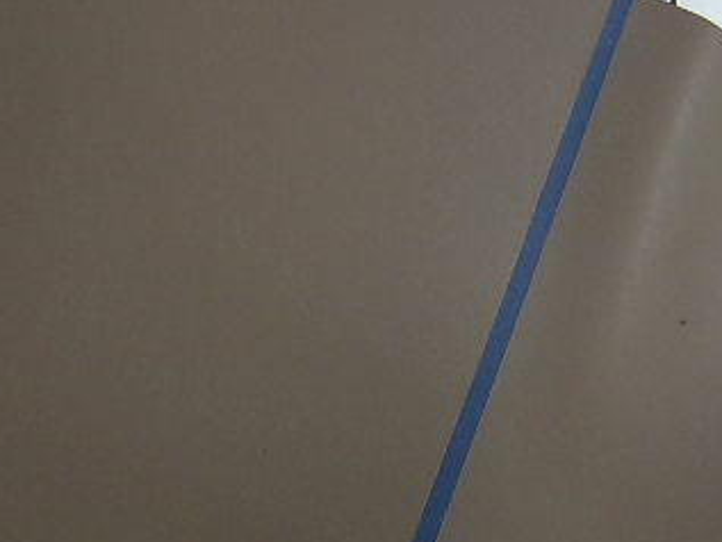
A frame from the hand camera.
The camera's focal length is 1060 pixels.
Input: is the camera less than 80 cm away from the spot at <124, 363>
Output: yes
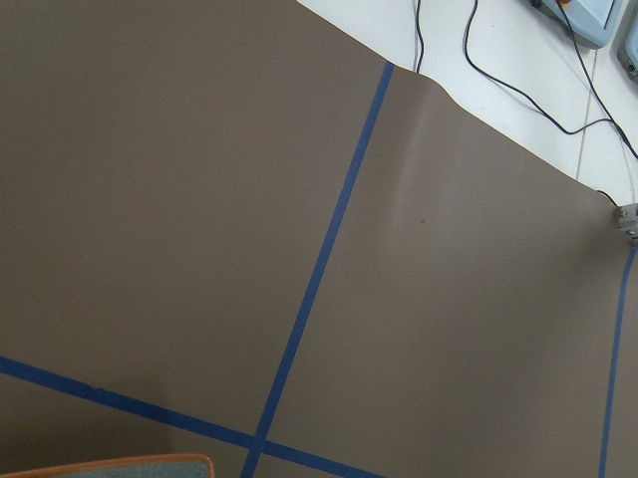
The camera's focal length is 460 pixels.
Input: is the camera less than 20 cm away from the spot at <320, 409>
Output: no
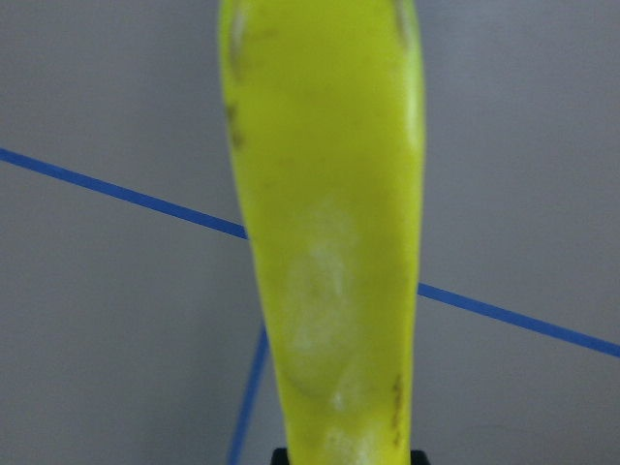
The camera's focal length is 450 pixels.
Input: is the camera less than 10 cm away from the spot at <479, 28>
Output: no
